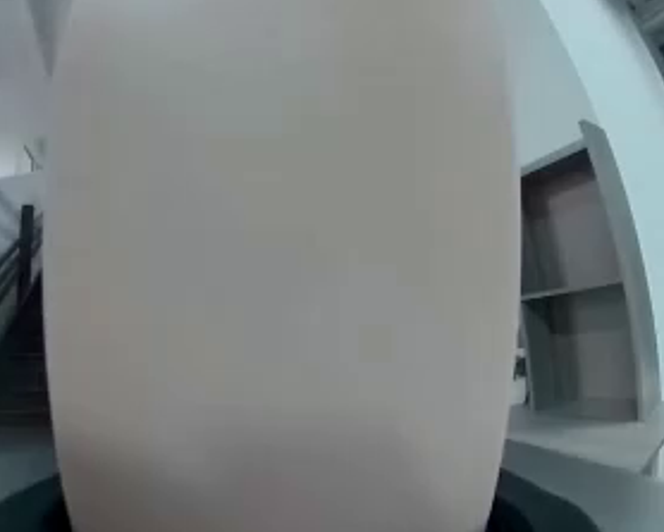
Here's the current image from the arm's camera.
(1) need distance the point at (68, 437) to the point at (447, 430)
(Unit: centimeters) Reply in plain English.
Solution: The estimated distance from the point at (447, 430) to the point at (68, 437) is 7.8 centimetres.
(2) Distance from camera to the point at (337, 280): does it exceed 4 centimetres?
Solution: yes
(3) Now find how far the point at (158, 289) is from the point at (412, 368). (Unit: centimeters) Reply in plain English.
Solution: The distance of the point at (412, 368) from the point at (158, 289) is about 5.1 centimetres.
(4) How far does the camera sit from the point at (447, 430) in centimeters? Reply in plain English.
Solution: Relative to the camera, the point at (447, 430) sits at a depth of 7.3 centimetres.
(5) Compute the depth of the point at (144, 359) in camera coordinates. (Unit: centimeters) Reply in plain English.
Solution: The camera sees the point at (144, 359) at a depth of 6.0 centimetres.
